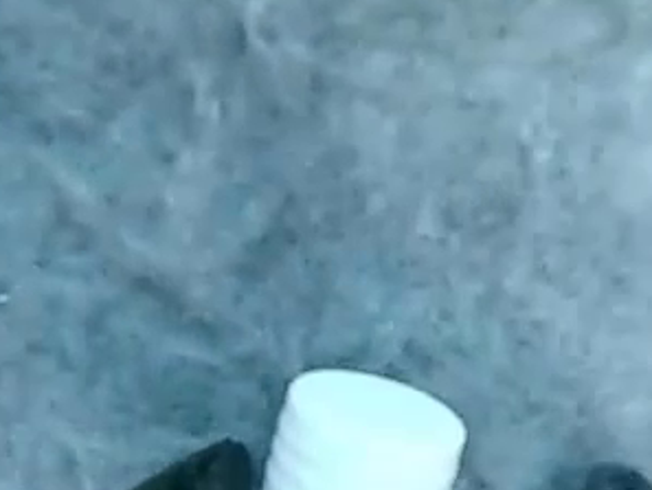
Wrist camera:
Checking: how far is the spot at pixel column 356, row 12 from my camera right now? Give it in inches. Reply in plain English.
The spot at pixel column 356, row 12 has a depth from the camera of 4.5 inches.
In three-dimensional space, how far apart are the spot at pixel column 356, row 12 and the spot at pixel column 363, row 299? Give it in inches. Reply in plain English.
The straight-line distance between the spot at pixel column 356, row 12 and the spot at pixel column 363, row 299 is 1.3 inches.
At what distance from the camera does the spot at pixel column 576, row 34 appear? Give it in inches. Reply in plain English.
The distance between the lens and the spot at pixel column 576, row 34 is 4.4 inches.
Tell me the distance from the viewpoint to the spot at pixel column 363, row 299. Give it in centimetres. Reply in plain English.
The distance from the camera to the spot at pixel column 363, row 299 is 12.1 centimetres.
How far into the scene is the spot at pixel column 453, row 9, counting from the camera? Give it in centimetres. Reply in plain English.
The spot at pixel column 453, row 9 has a depth from the camera of 11.3 centimetres.
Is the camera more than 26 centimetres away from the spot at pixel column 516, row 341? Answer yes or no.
no
